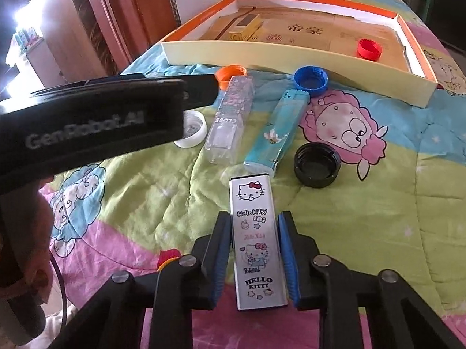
the black cap @ (318, 162), width
I need it in metres. No need to be exact.
0.03
Measure the black cap @ (318, 162) to the white Hello Kitty box @ (259, 274), straight line. I need it in metres. No need to be exact.
0.08
Which object, the white Hello Kitty box @ (259, 274) or the black cap @ (318, 162), has more distance to the camera?
black cap
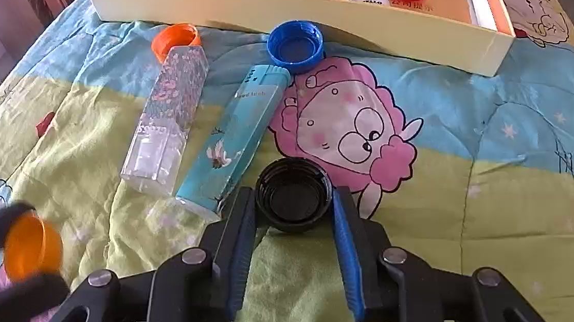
the blue cap @ (294, 43), width
I need it in metres. No need to be exact.
0.03
Measure the blue cap @ (294, 43) to the cartoon quilt @ (508, 171), straight line. I need it in metres. No need to be exact.
0.14
Which object, the blue cap @ (294, 43) or the cartoon quilt @ (508, 171), has more distance to the camera?
blue cap
